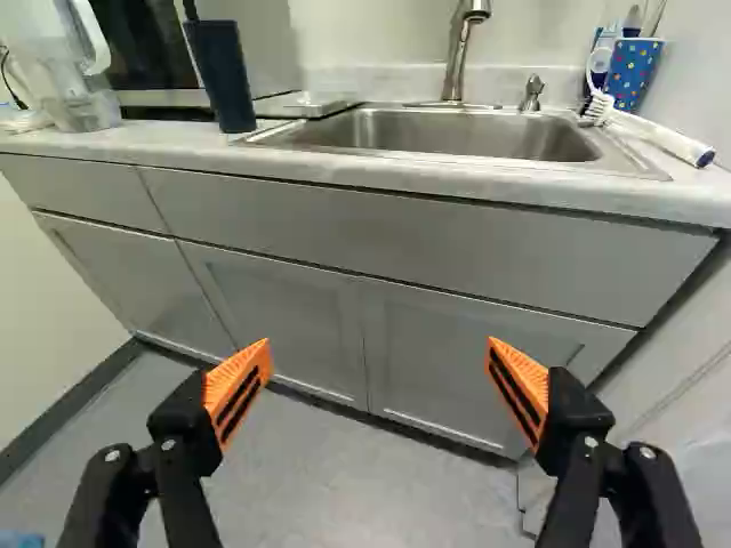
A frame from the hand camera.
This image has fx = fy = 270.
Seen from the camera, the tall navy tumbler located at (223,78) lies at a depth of 474 millimeters.
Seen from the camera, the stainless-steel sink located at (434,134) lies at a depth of 740 millimeters.
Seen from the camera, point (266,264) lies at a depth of 567 millimeters.
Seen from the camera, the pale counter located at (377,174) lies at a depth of 378 millimeters.
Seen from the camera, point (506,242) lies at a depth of 380 millimeters.
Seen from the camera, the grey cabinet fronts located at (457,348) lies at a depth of 552 millimeters.
